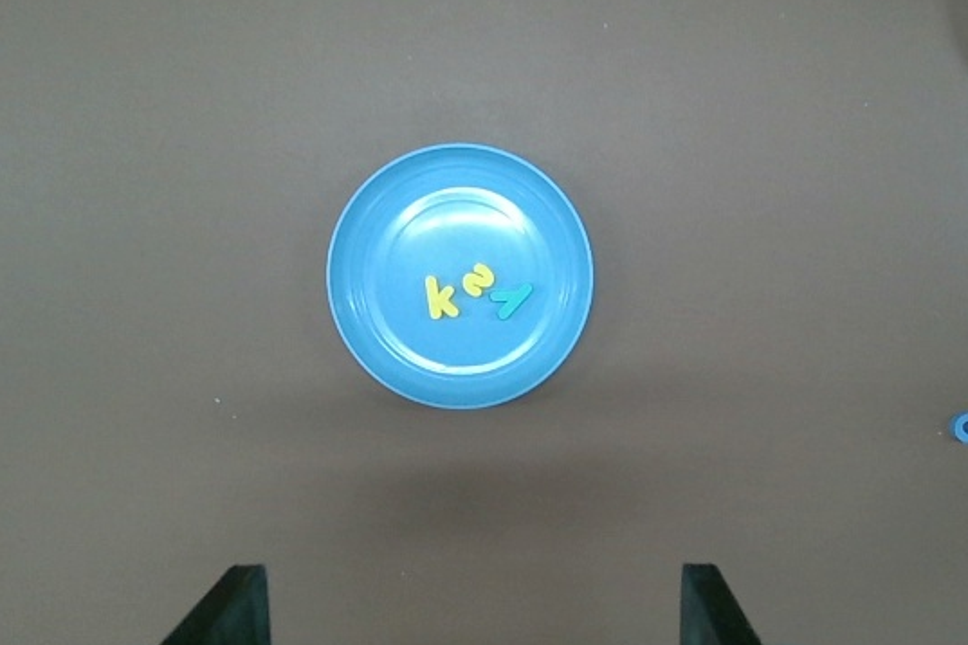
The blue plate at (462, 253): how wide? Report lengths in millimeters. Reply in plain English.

The blue plate at (462, 253) is roughly 196 mm across.

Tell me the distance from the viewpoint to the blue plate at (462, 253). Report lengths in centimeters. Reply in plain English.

Looking through the camera, the blue plate at (462, 253) is about 53.4 cm away.

